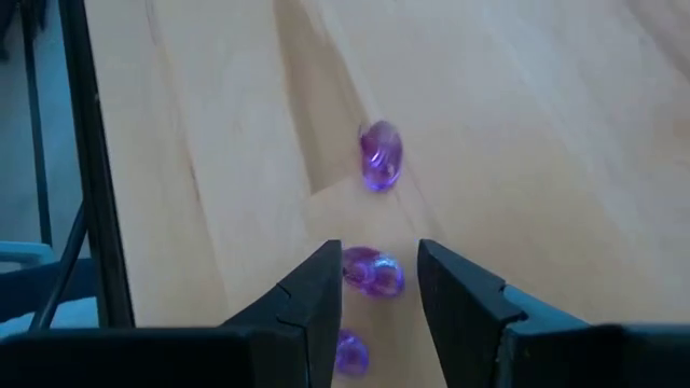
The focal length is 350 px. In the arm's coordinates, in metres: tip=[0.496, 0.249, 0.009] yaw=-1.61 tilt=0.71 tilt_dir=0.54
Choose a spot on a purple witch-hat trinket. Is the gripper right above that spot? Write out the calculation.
Purple witch-hat trinket: at (373, 273)
Where the gripper would land: (393, 255)
Gap right in the image ~ -0.007 m
Gap up in the image ~ -0.005 m
Image right, in the arm's axes = (cos(yaw), sin(yaw)) = (cos(-1.61), sin(-1.61)) = (-0.039, -0.999)
Image up, in the arm's axes = (-sin(yaw), cos(yaw)) = (0.999, -0.039)
Move = gap right * image right + gap up * image up = -0.007 * (-0.039, -0.999) + (-0.005) * (0.999, -0.039) = (-0.005, 0.007) m
Goal = tip + move = (0.496, 0.249) + (-0.005, 0.007) = (0.491, 0.256) m
Length of the move = sqrt((-0.005)**2 + 0.007**2) = 0.009 m
Lined up (within 0.02 m)? 0.009 < 0.02, so yes
